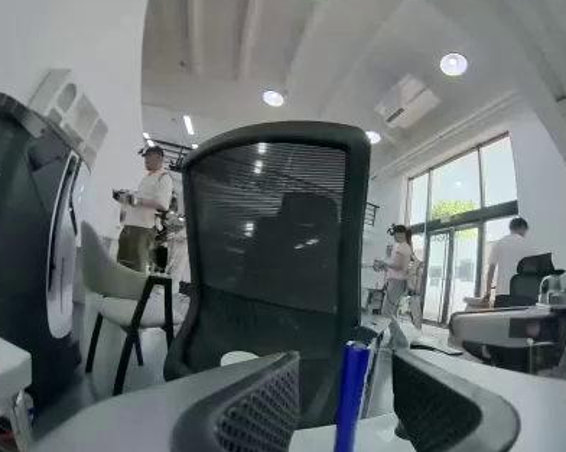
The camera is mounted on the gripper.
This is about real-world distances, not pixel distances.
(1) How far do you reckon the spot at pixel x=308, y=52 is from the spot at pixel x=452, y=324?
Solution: 5.84m
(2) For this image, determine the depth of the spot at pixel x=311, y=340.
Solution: 0.39m
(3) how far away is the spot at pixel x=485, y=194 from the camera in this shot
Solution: 3.16m
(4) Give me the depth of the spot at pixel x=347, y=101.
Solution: 5.12m
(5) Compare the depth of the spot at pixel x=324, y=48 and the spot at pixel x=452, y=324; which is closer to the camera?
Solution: the spot at pixel x=452, y=324
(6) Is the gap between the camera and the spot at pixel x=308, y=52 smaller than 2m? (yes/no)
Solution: no
